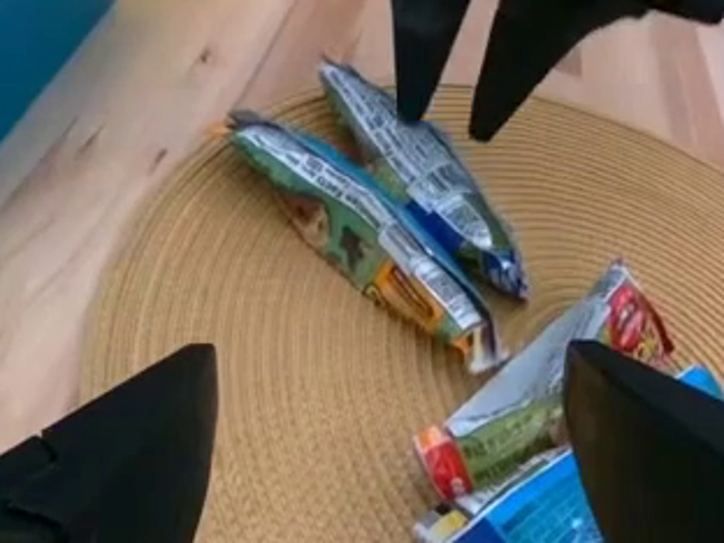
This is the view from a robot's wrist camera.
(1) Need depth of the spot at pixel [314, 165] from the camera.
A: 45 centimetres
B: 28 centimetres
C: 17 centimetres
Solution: B: 28 centimetres
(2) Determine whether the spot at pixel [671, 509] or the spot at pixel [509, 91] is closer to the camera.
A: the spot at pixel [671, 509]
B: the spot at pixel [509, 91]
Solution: A: the spot at pixel [671, 509]
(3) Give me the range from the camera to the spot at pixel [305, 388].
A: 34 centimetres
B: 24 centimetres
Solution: B: 24 centimetres
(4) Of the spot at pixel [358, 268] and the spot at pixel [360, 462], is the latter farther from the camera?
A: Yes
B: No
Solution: B: No
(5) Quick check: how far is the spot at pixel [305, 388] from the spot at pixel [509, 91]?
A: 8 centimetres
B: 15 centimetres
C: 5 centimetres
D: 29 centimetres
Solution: B: 15 centimetres
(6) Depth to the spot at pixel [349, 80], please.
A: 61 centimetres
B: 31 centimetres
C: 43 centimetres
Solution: B: 31 centimetres
